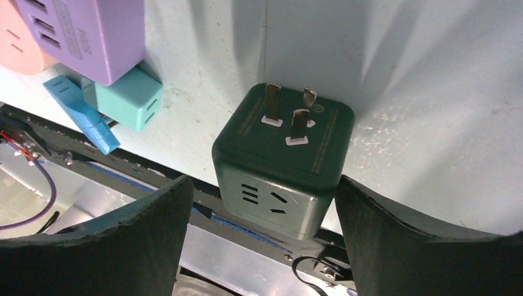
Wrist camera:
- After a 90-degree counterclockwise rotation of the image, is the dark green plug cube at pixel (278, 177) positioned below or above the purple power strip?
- Above.
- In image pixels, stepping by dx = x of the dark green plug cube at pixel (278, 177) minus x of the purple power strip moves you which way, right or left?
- Right.
